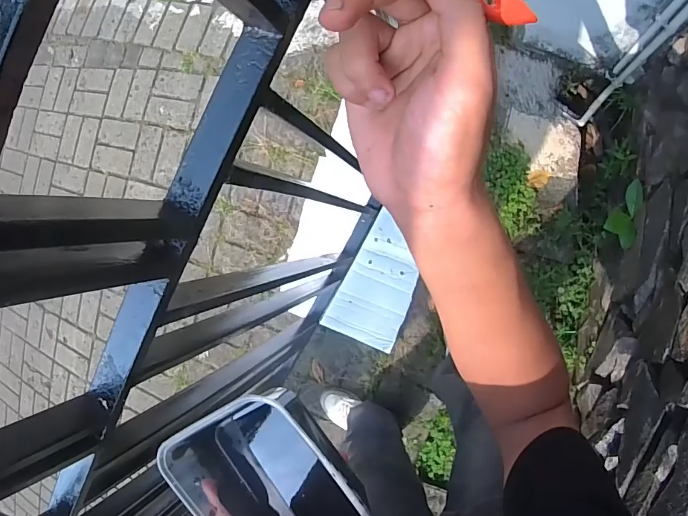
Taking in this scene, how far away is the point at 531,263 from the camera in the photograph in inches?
49.19

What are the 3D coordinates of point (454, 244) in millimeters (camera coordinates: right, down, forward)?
(55, -7, 224)

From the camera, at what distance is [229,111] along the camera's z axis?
32.4 cm

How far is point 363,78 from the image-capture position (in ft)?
0.622

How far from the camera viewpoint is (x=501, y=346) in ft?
0.920

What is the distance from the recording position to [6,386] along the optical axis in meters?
1.747

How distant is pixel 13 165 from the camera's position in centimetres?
167.4

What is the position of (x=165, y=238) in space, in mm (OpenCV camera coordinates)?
(-140, -17, 340)

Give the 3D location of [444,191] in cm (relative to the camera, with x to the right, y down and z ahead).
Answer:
(4.5, -2.8, 19.5)

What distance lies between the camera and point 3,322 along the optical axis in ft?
5.580

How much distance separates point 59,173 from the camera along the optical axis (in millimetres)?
1589

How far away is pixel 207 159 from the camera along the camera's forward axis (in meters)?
0.329

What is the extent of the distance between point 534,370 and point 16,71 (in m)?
0.335

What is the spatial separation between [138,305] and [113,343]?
0.047 m
